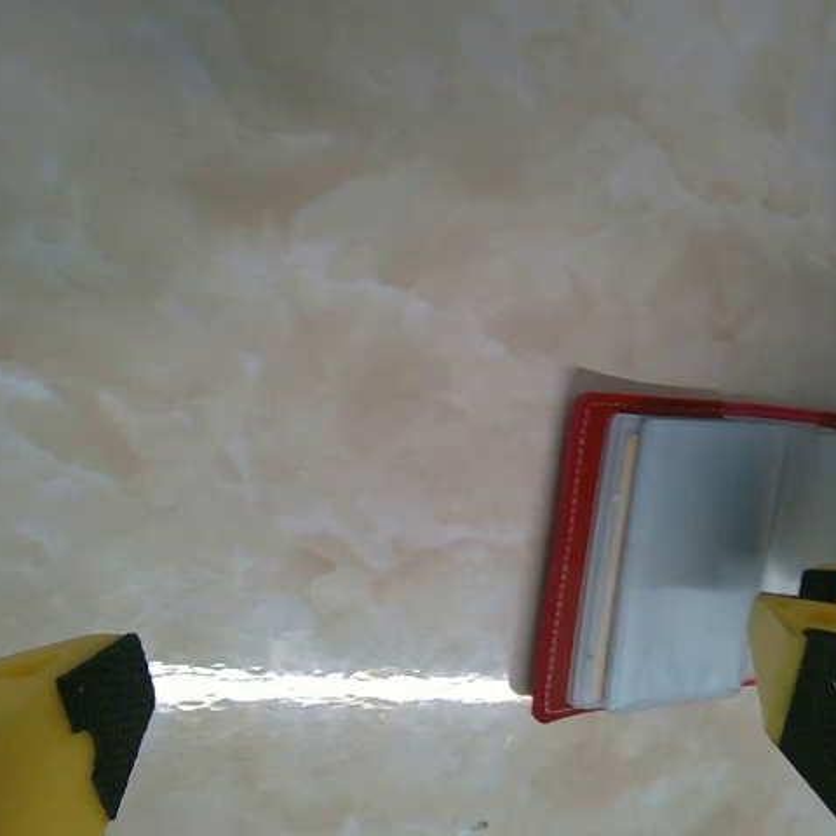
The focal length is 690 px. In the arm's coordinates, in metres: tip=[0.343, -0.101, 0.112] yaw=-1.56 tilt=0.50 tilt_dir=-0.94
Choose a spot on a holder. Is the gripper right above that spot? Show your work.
Holder: pixel (561, 558)
Going straight down, the gripper lands at: (331, 494)
Error right in the picture: about 0.067 m
Error up in the picture: about -0.026 m
Picture right, in the arm's axes = (cos(yaw), sin(yaw)) = (cos(-1.56), sin(-1.56)) = (0.011, -1.000)
Picture up, in the arm's axes = (-sin(yaw), cos(yaw)) = (1.000, 0.011)
Move = error right * picture right + error up * picture up = 0.067 * (0.011, -1.000) + (-0.026) * (1.000, 0.011) = (-0.025, -0.067) m
New position = tip + move = (0.343, -0.101) + (-0.025, -0.067) = (0.318, -0.168) m
Distance to move = sqrt((-0.025)^2 + (-0.067)^2) = 0.072 m
Lined up (within 0.02 m)? 0.072 >= 0.02, so no
